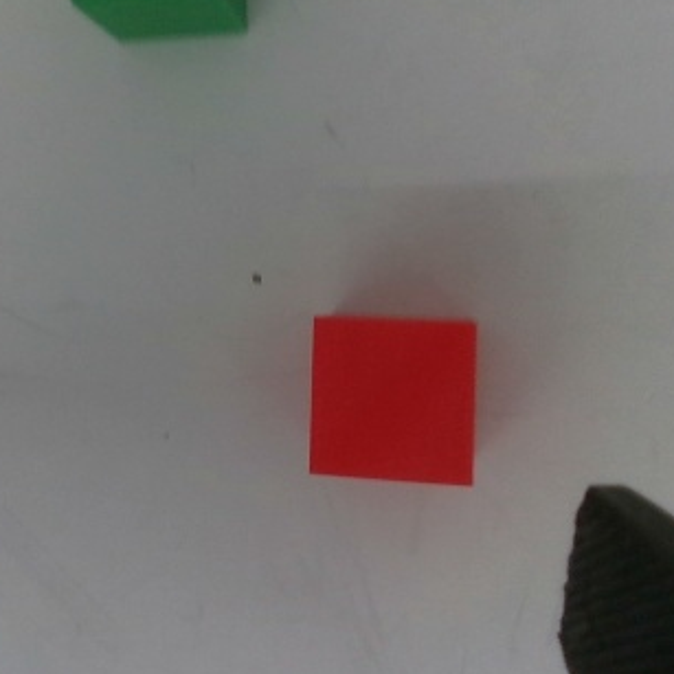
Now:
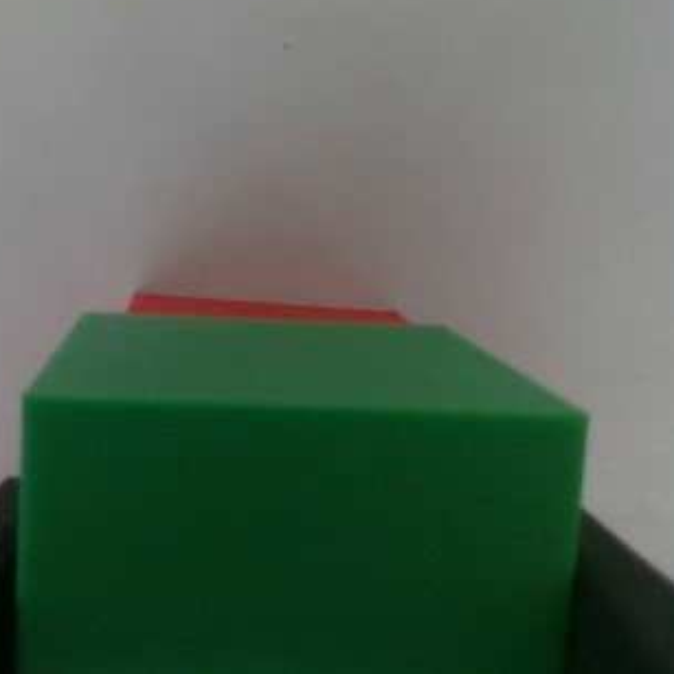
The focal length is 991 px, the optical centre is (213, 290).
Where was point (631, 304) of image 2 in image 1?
[58, 198]
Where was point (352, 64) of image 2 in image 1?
out of view
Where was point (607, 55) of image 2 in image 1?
[24, 84]
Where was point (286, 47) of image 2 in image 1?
out of view
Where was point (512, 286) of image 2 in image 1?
[3, 199]
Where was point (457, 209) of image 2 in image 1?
out of view
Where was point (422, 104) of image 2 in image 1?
out of view
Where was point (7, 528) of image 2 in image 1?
on the gripper
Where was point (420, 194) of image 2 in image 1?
out of view
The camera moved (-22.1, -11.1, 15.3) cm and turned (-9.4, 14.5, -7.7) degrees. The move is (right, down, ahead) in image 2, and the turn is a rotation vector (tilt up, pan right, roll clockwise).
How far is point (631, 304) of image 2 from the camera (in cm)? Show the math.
Same point in image 1: (58, 198)
Lens distortion: small
Corrected for the turn = (58, 198) rotated by (9.4, -14.5, 7.7) degrees = (-198, -25)
Parallax in x = -198 - 631 = -829 px
Pixels from centre = -198 - 213 = -411 px
Depth = (focal length * move right - pixels from centre * move ahead) / parallax = (991 * (-22.1) - (-411) * 15.3) / (-829) = (-21901.1 - (-6288.3)) / (-829) = -15612.8 / (-829) = 18.8 cm
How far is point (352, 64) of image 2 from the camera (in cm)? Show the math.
Same point in image 1: out of view, so can't triangulate
Depth by eye ≈ 18.2 cm
